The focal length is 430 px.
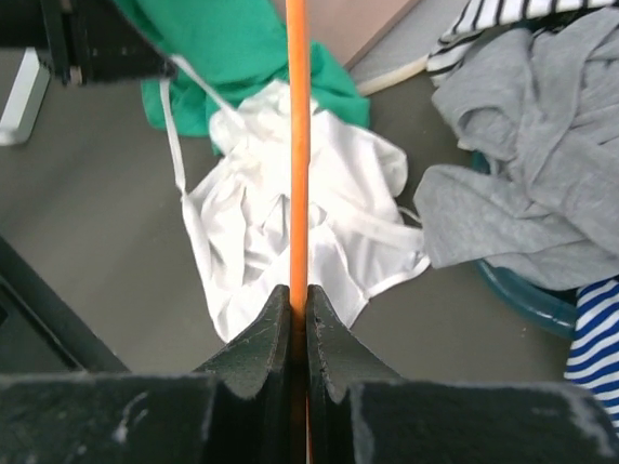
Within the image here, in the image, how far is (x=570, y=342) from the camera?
32.8 cm

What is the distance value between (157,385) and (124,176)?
489 mm

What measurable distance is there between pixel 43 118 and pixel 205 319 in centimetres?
35.3

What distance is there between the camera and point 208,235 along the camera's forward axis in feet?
1.330

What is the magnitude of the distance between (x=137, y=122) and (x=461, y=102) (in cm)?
36.8

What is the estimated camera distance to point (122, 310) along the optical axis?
42.7cm

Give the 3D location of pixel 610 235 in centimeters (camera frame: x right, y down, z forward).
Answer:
(16.6, 0.2, 23.0)

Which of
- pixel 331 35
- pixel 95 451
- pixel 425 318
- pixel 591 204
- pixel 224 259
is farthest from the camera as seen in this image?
pixel 331 35

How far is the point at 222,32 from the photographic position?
38.2 cm

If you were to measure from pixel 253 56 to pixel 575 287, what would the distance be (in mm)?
319

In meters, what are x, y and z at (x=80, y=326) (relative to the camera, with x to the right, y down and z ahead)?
(-0.238, 0.098, 0.438)

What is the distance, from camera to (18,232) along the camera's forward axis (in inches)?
19.25

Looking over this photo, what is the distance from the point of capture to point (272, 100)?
40.2 centimetres

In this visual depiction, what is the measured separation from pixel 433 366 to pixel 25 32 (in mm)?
387

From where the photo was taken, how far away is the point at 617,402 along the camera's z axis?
258 mm

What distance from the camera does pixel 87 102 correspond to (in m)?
0.525

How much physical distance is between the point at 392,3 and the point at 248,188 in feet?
0.806

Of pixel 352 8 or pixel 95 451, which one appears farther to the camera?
pixel 352 8

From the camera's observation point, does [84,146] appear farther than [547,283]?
Yes

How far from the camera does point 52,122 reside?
1.731 feet

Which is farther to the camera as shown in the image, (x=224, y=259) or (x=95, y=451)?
(x=224, y=259)

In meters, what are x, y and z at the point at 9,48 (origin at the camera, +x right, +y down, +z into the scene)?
(-0.206, -0.126, 0.290)

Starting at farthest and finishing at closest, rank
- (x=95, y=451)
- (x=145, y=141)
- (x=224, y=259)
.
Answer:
(x=145, y=141)
(x=224, y=259)
(x=95, y=451)
